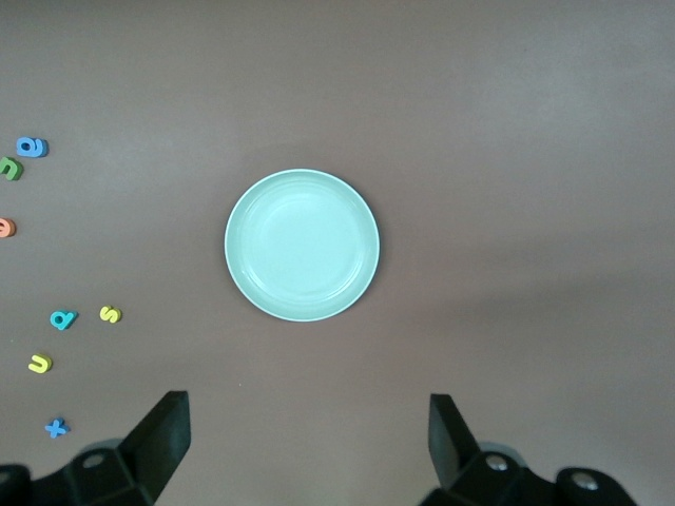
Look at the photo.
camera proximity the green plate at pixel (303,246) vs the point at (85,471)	the point at (85,471)
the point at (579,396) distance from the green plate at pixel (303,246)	45.5 cm
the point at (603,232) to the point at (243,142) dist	49.5 cm
